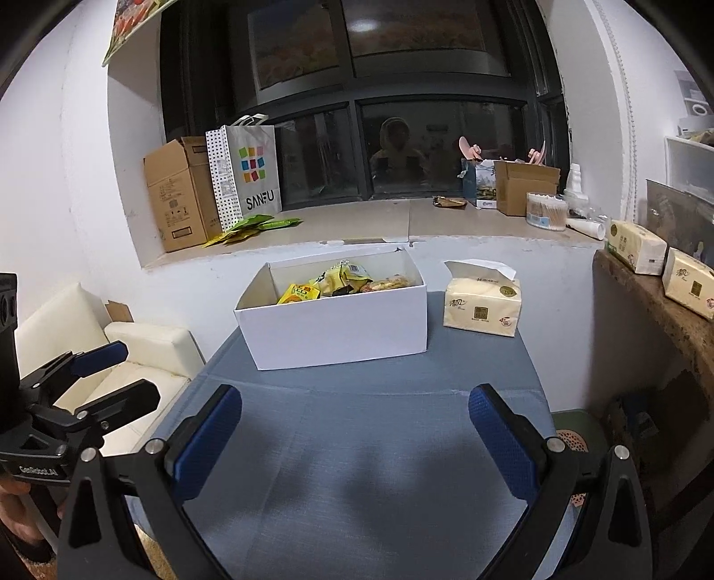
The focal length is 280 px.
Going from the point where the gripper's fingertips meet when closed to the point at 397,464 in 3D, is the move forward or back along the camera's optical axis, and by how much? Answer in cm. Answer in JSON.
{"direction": "forward", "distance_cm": 14.4}

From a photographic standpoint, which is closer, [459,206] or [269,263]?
[269,263]

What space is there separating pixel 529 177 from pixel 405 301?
0.575 m

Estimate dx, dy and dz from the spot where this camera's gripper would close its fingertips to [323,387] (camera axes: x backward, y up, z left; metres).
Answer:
(-0.265, -0.081, 0.044)

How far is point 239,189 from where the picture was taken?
846 mm

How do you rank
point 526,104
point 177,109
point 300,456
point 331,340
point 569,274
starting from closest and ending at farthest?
point 300,456 < point 331,340 < point 569,274 < point 526,104 < point 177,109

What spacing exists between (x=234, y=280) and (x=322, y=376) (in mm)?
443

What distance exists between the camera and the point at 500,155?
0.843 metres

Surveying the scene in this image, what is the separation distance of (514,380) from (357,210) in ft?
2.371

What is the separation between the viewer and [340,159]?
3.307ft

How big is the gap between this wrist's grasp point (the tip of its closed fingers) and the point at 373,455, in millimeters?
209

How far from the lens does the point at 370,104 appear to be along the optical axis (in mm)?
860

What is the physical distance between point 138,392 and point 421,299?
34.6 cm

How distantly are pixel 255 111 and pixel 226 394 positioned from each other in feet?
4.172

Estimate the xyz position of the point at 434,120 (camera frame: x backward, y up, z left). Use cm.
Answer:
(-84.2, 72.4, -31.9)

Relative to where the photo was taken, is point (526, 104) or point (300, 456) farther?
point (526, 104)

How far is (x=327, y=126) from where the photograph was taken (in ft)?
3.081

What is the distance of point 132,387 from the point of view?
107mm

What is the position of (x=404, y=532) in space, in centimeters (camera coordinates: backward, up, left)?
(-19.9, -22.0, -5.1)

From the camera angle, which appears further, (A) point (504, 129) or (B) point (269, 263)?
(A) point (504, 129)

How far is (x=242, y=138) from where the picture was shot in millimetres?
806

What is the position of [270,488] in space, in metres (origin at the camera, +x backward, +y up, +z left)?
(-0.257, -0.207, 0.094)

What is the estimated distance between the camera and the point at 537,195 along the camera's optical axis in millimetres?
525

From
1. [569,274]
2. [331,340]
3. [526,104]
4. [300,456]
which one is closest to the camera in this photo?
[300,456]

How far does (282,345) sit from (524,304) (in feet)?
1.780

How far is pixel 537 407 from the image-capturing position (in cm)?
29.1

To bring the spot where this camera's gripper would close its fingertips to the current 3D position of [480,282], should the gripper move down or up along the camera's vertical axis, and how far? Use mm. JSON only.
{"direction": "up", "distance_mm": 82}
